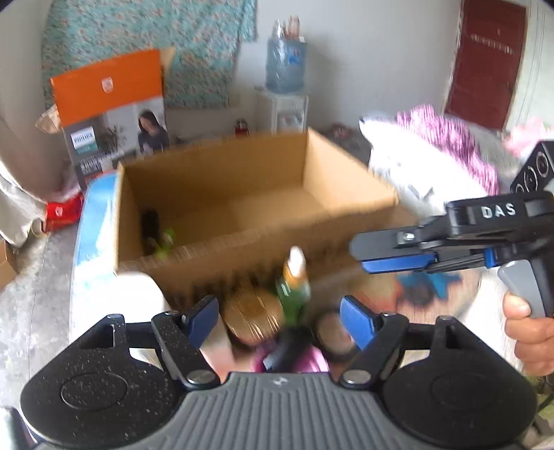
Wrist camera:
Question: How far apart, point to point, are the round gold tin at x=252, y=315 and the white cap at x=296, y=258?
1: 73mm
2: 227mm
3: 129mm
4: 41mm
Answer: 1: 73mm

Question: For this image, determine the depth of the white cap at x=296, y=258.
1: 490mm
2: 53mm
3: 233mm
4: 111mm
Answer: 3: 233mm

Question: is the open cardboard box at x=224, y=195 nearer to camera compared to the white cylinder at x=143, y=290
1: No
2: Yes
Answer: 1: No

Question: How far off is the round gold tin at x=252, y=315 from whoever took this picture?
1: 144mm
2: 84mm
3: 247mm
4: 49mm
Answer: 3: 247mm

Question: I'd like the distance from the camera to point x=300, y=26.
1: 877mm
2: 1493mm
3: 2541mm
4: 515mm
Answer: 2: 1493mm

Question: Based on this photo, what's the distance between point x=242, y=119 and the open cardboard box at x=224, y=195?
1: 4721mm
2: 2602mm
3: 1434mm
4: 791mm
Answer: 3: 1434mm

Question: Estimate the distance from the camera to point x=102, y=272.
1: 178mm
2: 325mm
Answer: 2: 325mm

Question: Please tell me the depth of point x=90, y=79 as seen from the camera.
1: 4469mm
2: 690mm
3: 2397mm
4: 1286mm
Answer: 2: 690mm

